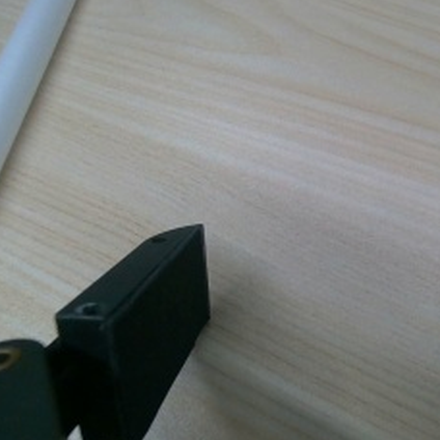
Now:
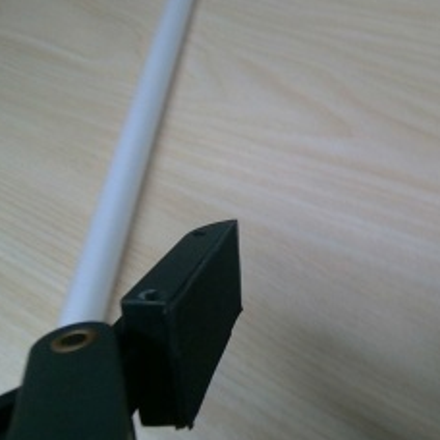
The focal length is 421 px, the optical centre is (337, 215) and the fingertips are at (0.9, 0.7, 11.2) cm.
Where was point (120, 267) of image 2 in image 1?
out of view
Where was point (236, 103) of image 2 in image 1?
[153, 19]
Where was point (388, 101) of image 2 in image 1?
[325, 19]
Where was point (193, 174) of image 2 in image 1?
[96, 92]
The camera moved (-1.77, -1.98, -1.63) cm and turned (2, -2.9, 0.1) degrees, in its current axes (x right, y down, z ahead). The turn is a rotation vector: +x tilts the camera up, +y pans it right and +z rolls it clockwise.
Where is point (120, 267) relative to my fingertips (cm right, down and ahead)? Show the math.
In image 1: out of view, so can't triangulate
Depth ≈ 13.8 cm
Right of the camera = (x - centre x) * depth / focal length = (120 - 337) * 13.8 / 421 = -7.1 cm
Down from the camera = (y - centre y) * depth / focal length = (267 - 215) * 13.8 / 421 = 1.7 cm
From the fingertips = (right, down, depth) - fingertips = (-7.1, 1.7, 13.8) - (0.9, 0.7, 11.2) = (-8.0, 1.0, 2.6) cm
Between the fingers? no
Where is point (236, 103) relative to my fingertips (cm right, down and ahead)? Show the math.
In image 1: (153, 19)
Lens distortion: small
Corrected for the turn = (153, 19) rotated by (-2, 2.9, -0.1) degrees = (180, 41)
Parallax in y = 41 - 103 = -62 px
Pixels from centre = 41 - 215 = -174 px
Depth = (focal length * move down - pixels from centre * move ahead) / parallax = (421 * (-1.98) - (-174) * (-1.63)) / (-62) = (-833.58 - 283.62) / (-62) = -1117.2 / (-62) = 18.0 cm
Right of the camera = (x - centre x) * depth / focal length = (236 - 337) * 18.0 / 421 = -4.3 cm
Down from the camera = (y - centre y) * depth / focal length = (103 - 215) * 18.0 / 421 = -4.8 cm
From the fingertips = (right, down, depth) - fingertips = (-4.3, -4.8, 18.0) - (0.9, 0.7, 11.2) = (-5.2, -5.5, 6.8) cm
Between the fingers? no
